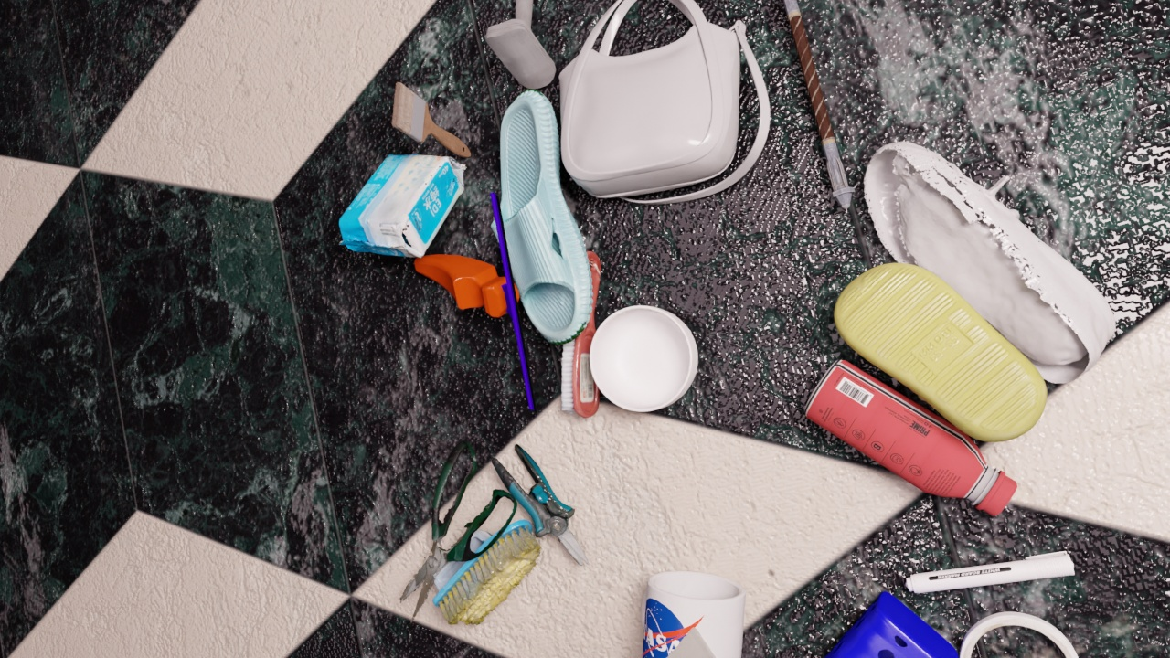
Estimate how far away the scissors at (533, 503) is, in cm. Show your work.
Edge pixels: (514, 447), (583, 553)
True size across the line of sight ≈ 13.3 cm
Apparent size = √((583 - 514)² + (553 - 447)²) = 126 px
Focal length ≈ 840 px
Depth = focal length × true size / apparent size = 840 × 13.3 / 126 = 88.7 cm
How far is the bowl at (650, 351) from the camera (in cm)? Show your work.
Edge pixels: (589, 356), (698, 356)
True size across the line of sight ≈ 10.8 cm
Apparent size = 698 - 589 = 109 px
Depth = focal length × true size / apparent size = 840 × 10.8 / 109 = 83.2 cm
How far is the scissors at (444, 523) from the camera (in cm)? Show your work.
Edge pixels: (469, 442), (413, 617)
True size across the line of sight ≈ 20.0 cm
Apparent size = √((469 - 413)² + (617 - 442)²) = 184 px
Depth = focal length × true size / apparent size = 840 × 20.0 / 184 = 91.3 cm
